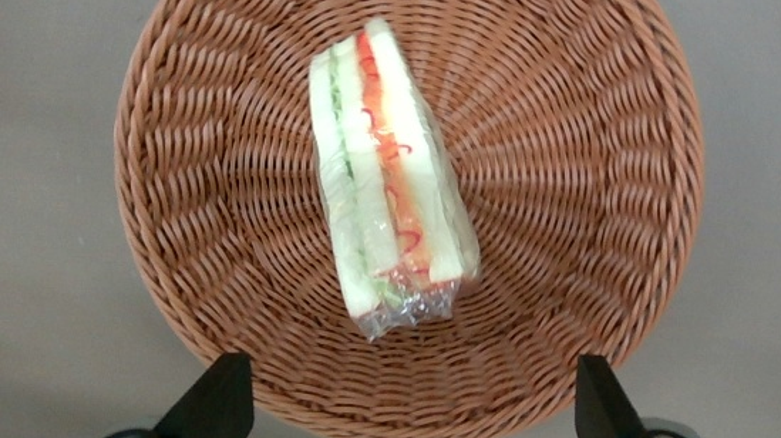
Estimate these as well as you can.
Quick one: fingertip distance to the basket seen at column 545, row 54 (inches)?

roughly 7.8 in

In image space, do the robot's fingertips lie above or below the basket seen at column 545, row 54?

below

